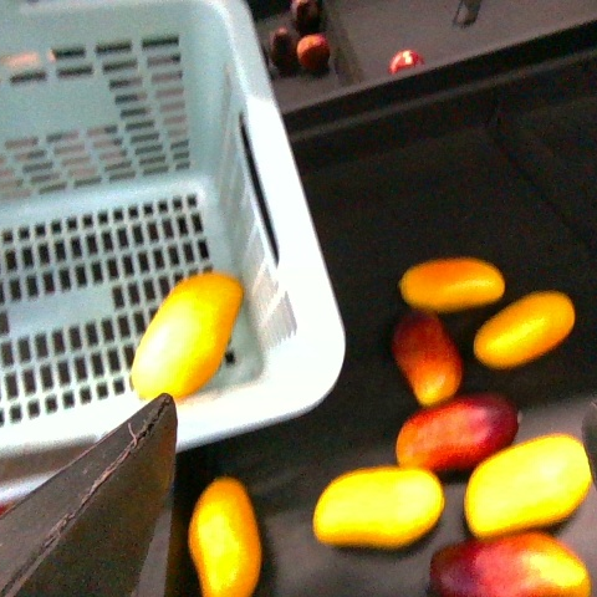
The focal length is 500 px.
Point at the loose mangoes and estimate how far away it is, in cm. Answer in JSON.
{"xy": [378, 504], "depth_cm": 40.1}
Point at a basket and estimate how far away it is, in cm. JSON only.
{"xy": [302, 328], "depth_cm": 26.1}
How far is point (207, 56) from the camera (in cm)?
33.1
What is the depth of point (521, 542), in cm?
36.0
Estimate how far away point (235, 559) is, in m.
0.389
